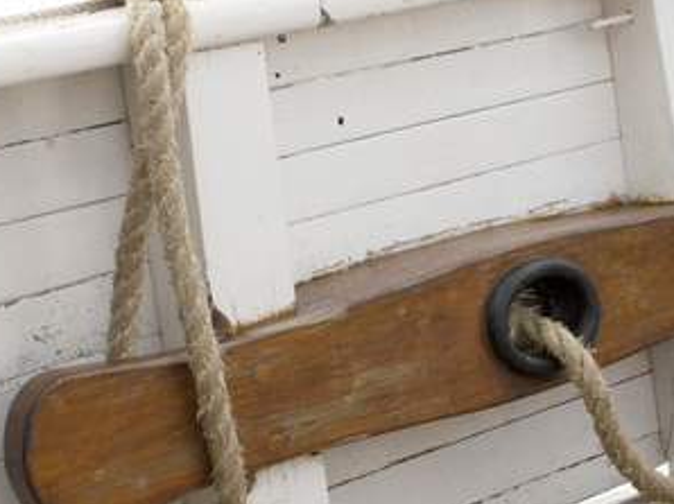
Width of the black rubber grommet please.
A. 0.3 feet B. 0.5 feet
B. 0.5 feet
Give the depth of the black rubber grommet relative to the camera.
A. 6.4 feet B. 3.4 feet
A. 6.4 feet
